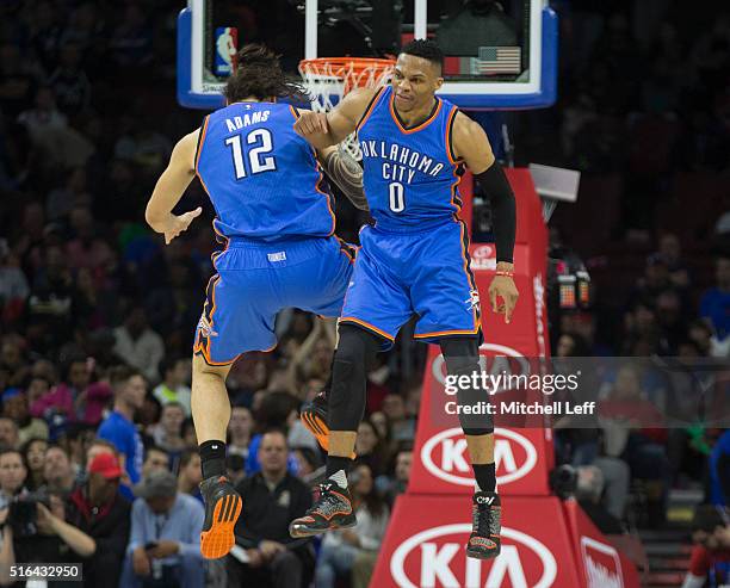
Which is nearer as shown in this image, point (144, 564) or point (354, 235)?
point (144, 564)

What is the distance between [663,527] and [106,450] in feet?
19.2

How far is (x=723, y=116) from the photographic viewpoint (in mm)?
36000

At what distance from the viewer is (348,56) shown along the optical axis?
19.0 meters

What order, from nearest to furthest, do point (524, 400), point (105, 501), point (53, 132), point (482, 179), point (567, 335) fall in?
point (482, 179), point (524, 400), point (105, 501), point (567, 335), point (53, 132)

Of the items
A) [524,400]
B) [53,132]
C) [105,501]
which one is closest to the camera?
[524,400]

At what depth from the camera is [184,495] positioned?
23047mm

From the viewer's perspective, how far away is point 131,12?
38250 millimetres

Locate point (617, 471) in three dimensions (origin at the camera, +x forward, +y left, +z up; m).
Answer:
(25.69, -2.03, -1.43)

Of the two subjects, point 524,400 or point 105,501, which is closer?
point 524,400

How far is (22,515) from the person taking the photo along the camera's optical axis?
21.8 metres

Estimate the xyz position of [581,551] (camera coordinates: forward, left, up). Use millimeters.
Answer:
(19125, -1298, -1545)

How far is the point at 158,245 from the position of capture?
3287 centimetres

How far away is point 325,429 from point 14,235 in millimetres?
16558

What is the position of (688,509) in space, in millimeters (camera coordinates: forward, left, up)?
(27312, -2774, -1849)

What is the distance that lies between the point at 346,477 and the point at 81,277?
52.9ft

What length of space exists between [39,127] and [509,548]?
17526 mm

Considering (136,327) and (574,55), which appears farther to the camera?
(574,55)

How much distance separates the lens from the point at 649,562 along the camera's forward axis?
1029 inches

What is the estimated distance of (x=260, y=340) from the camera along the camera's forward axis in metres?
16.2

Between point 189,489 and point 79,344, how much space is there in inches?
229

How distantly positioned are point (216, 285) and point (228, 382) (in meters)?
12.5

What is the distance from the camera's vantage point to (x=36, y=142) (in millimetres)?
35250
